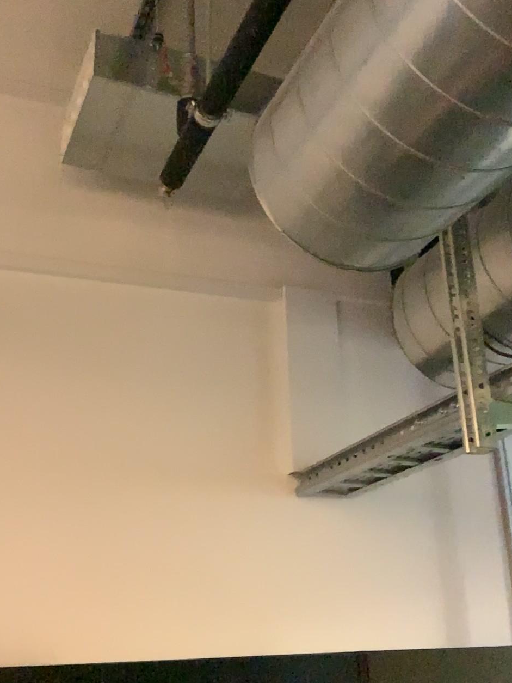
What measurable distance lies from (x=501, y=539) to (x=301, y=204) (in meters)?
1.77

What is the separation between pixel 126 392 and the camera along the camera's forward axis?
2.61 meters

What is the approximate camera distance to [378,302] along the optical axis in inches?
119

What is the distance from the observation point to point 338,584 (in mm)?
2642

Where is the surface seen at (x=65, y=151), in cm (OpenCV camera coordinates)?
(-55, -55, 251)

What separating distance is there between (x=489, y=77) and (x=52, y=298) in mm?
1781

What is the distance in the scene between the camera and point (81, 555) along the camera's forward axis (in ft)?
7.88

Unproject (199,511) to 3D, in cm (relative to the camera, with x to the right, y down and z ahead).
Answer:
(-16, 49, 257)

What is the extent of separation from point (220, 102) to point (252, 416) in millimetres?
1228

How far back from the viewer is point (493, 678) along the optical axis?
2058 millimetres

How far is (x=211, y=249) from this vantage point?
2877 millimetres

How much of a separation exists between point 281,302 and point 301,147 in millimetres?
1482

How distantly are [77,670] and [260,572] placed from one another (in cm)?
89

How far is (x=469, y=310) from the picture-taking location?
2029mm

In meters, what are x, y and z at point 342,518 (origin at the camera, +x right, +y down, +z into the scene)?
(0.27, 0.55, 2.71)

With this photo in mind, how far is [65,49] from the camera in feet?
8.38

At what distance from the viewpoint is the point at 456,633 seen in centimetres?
272

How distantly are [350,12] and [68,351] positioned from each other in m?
1.59
